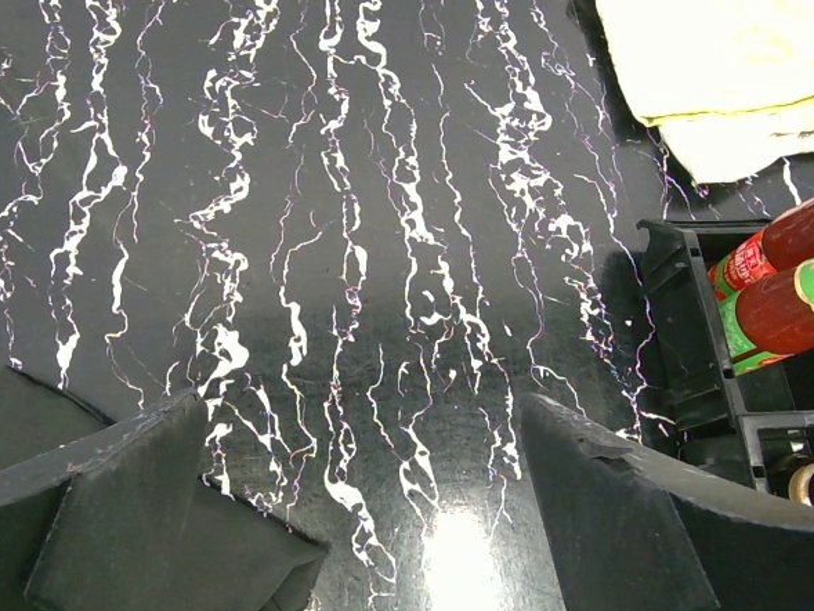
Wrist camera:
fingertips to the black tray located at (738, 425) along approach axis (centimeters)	9
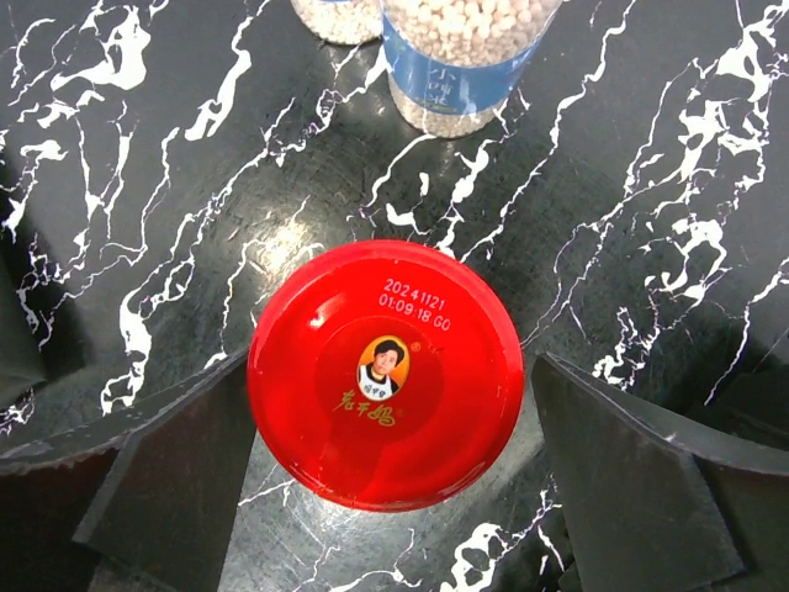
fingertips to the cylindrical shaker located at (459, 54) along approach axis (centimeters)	7
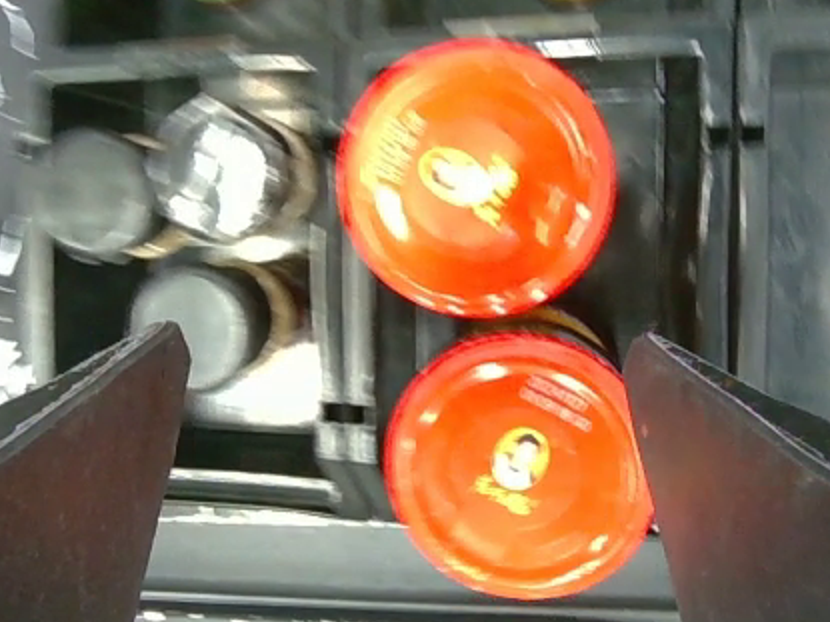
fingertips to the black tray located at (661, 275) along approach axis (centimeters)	11
